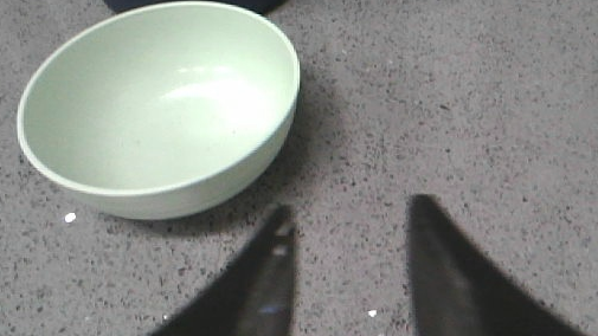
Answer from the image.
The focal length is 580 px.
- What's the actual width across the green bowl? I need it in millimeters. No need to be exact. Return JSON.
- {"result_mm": 131}
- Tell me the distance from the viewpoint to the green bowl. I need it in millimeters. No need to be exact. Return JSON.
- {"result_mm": 343}
